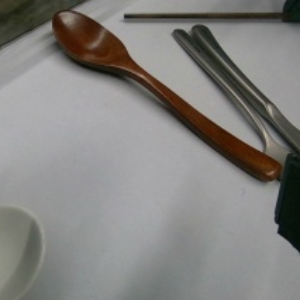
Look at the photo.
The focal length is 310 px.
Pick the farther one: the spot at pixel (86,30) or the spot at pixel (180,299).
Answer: The spot at pixel (86,30) is the more distant one.
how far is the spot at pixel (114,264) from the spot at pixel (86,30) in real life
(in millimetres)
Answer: My estimate is 161 mm.
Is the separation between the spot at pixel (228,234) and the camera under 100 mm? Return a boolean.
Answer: false
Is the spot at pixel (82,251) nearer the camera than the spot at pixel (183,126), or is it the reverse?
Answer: The spot at pixel (82,251) sits closer.
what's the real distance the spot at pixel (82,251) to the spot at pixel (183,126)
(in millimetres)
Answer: Somewhere around 100 mm.
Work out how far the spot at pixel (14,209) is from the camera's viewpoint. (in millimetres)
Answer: Its depth is about 122 mm.
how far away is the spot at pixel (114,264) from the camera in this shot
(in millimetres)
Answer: Around 129 mm.
